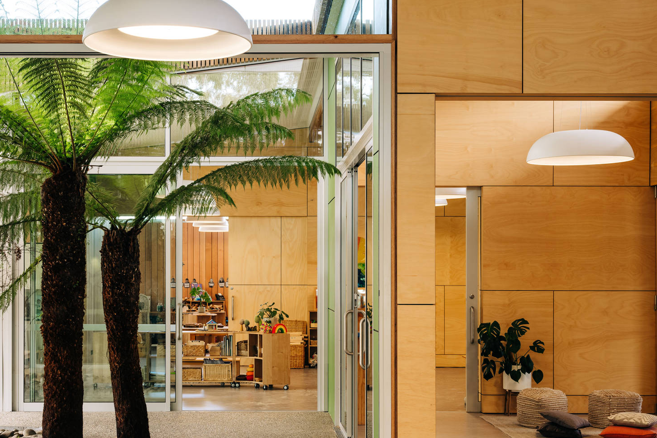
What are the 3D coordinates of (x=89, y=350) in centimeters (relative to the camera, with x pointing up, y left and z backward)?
(-127, 231, -741)

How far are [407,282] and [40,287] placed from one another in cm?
503

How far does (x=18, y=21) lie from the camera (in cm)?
357

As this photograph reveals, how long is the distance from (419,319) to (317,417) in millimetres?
4000

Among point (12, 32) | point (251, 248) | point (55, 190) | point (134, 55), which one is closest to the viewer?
point (134, 55)

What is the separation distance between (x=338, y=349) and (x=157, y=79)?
8.71 ft

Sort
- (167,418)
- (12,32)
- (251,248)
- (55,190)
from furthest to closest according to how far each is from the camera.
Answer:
(251,248) → (167,418) → (55,190) → (12,32)

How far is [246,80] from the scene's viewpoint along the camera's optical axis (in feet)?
25.2

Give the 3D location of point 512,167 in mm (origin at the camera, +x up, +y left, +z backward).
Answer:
(457, -1655, -7326)

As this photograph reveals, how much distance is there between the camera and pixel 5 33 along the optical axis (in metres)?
3.55

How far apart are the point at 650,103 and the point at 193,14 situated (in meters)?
5.81

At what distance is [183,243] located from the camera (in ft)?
39.5

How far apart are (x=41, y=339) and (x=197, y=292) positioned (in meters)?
3.79

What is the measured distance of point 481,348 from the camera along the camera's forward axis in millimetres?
7228

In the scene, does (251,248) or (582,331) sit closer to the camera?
(582,331)

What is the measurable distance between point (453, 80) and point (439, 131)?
3.60 m

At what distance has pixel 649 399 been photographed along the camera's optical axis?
7.27 meters

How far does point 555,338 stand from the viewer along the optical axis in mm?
7285

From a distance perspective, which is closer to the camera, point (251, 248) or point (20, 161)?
point (20, 161)

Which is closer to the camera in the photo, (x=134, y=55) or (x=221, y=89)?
(x=134, y=55)

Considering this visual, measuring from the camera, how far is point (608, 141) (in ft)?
19.9

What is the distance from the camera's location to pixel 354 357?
18.8 feet

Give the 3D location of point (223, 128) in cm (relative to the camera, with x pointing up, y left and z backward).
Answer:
(62, 72, -541)
